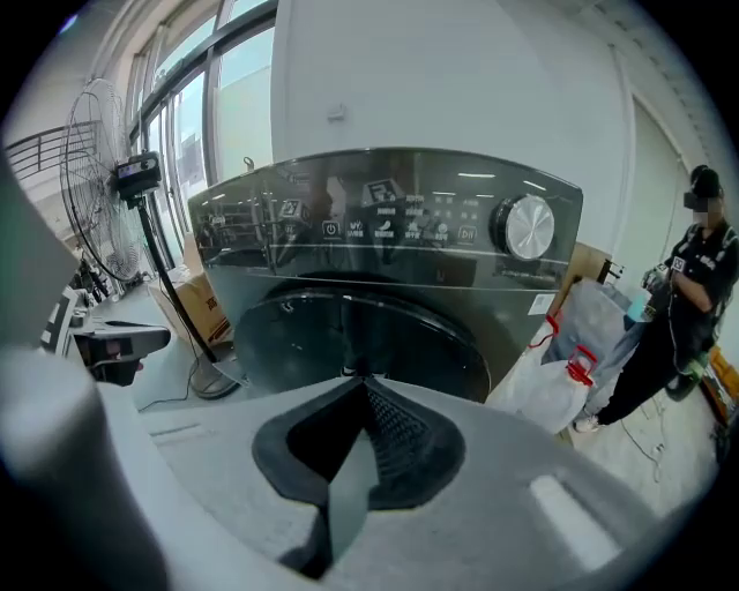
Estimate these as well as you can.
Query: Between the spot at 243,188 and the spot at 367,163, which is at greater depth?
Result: The spot at 243,188.
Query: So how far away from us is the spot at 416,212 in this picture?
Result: 14.6 centimetres.
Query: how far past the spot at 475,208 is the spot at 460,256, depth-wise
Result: 2.4 centimetres.
